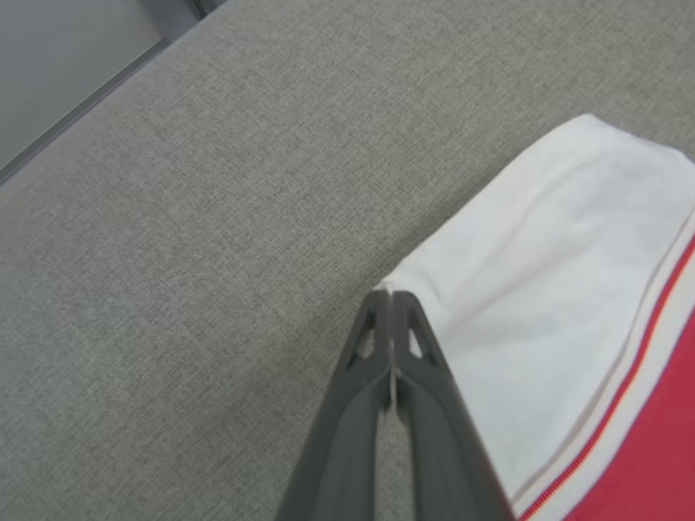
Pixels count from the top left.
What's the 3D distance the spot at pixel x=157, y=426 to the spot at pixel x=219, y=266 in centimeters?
roughly 6.1 centimetres
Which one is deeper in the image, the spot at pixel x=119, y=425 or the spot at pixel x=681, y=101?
the spot at pixel x=681, y=101
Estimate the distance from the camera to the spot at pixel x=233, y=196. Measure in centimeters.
roughly 17.2 centimetres
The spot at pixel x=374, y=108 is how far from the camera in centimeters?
roughly 17.9 centimetres
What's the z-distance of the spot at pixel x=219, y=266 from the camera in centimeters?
roughly 16.5 centimetres
